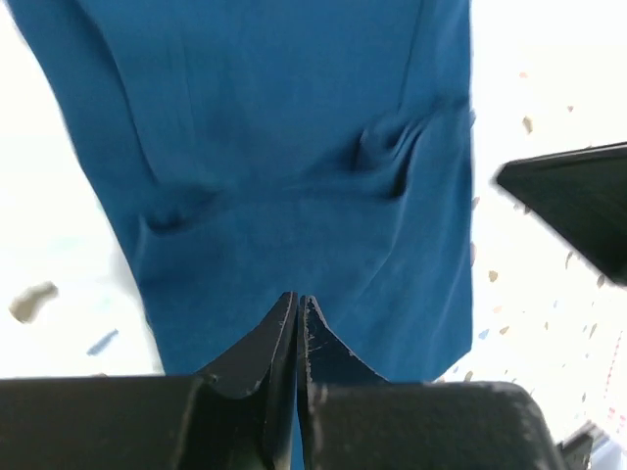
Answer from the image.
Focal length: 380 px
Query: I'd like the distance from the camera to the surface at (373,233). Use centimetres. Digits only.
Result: 22.2
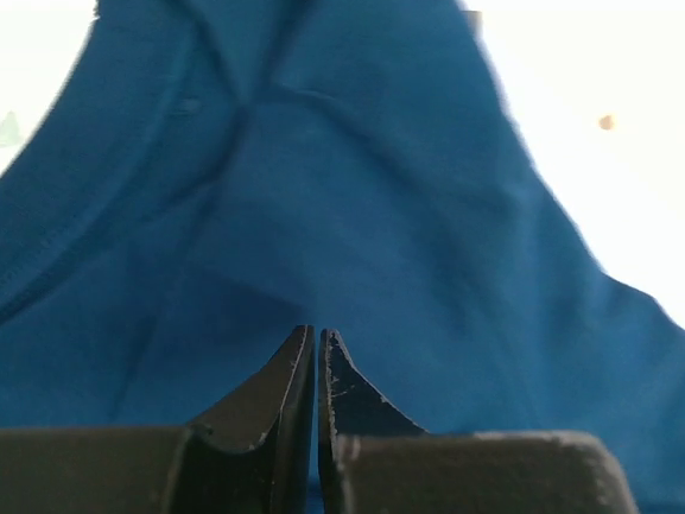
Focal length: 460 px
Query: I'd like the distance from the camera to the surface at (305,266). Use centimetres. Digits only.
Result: 15.4
